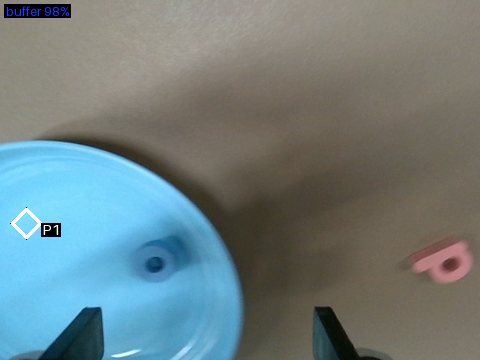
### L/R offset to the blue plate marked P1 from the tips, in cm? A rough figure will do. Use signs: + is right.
-11

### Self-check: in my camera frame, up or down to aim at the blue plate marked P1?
up

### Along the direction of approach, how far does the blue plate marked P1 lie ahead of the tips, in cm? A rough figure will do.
5

